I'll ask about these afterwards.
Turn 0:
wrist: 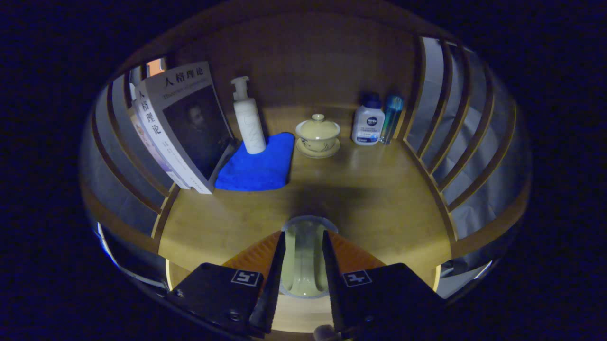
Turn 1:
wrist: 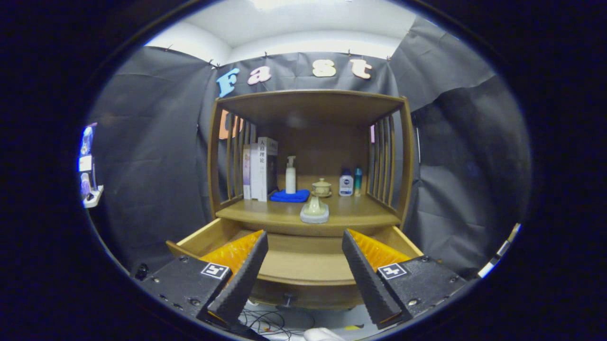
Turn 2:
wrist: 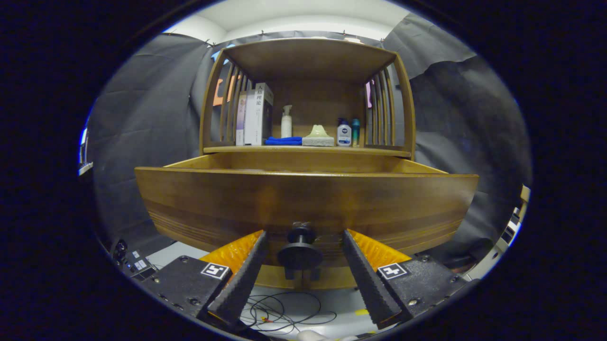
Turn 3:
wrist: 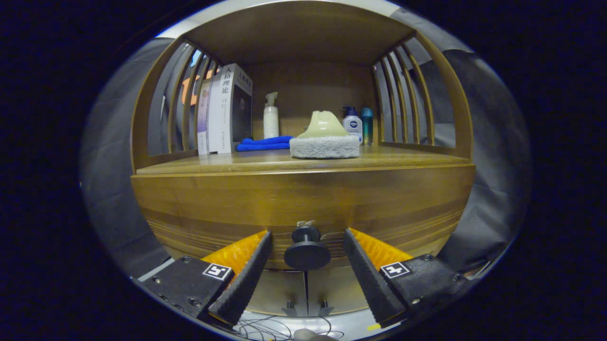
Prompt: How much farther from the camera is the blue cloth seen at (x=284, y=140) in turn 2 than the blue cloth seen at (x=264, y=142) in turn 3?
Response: 193 millimeters

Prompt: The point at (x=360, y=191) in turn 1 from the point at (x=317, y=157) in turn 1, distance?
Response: 267 millimeters

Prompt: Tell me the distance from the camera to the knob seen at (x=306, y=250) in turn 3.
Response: 103 millimeters

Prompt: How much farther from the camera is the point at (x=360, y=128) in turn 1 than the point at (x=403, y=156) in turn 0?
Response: 368 millimeters

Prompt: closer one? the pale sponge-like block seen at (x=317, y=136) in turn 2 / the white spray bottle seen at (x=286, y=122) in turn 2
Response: the pale sponge-like block

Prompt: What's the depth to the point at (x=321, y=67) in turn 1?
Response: 996 millimeters

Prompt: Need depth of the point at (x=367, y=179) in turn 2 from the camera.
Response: 129 millimeters

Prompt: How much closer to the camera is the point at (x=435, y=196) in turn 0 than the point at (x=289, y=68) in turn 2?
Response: 267 millimeters

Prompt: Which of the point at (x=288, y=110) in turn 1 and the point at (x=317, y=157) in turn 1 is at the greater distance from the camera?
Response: the point at (x=317, y=157) in turn 1

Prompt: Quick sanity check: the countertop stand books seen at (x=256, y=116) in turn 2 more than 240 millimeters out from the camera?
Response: yes

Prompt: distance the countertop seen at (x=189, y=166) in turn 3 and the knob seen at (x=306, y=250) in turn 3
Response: 151 millimeters

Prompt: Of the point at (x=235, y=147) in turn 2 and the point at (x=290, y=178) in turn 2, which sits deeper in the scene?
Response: the point at (x=235, y=147) in turn 2

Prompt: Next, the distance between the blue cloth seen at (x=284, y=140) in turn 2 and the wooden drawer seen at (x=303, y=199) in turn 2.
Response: 420 millimeters

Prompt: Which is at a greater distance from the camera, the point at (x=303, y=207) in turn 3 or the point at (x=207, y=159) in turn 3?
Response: the point at (x=207, y=159) in turn 3

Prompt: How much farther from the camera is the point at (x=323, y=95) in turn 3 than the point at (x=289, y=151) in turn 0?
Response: 133 millimeters

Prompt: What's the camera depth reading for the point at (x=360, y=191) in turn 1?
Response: 669 millimeters

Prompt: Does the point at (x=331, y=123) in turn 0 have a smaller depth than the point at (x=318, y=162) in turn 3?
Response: no

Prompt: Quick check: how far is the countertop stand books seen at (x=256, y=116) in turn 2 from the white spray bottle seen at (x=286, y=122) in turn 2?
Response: 151 millimeters

